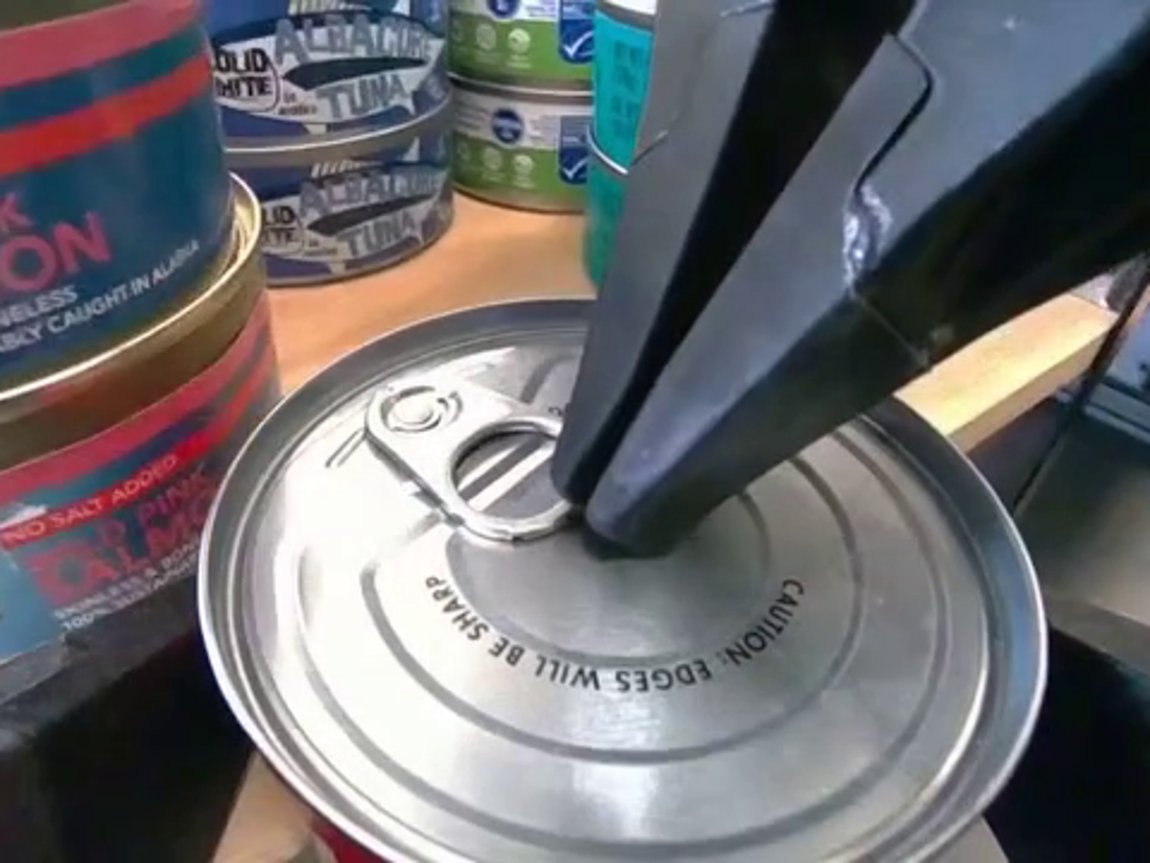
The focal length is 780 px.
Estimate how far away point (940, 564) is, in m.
0.085
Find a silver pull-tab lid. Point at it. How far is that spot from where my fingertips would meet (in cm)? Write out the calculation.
Where the fingertips would meet: at (593, 574), depth ≈ 11.0 cm
Silver pull-tab lid: at (614, 626), depth ≈ 8.3 cm
Forward = object depth - fingertip depth = 8.3 - 11.0 = -2.7 cm
Right of the fingertips ≈ 0.0 cm
Down from the fingertips ≈ 0.1 cm
Total distance = √(forward² + right² + down²) = √((-2.7)² + 0.0² + 0.1²) = 2.7 cm
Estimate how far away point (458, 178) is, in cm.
21.8
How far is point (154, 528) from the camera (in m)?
0.104
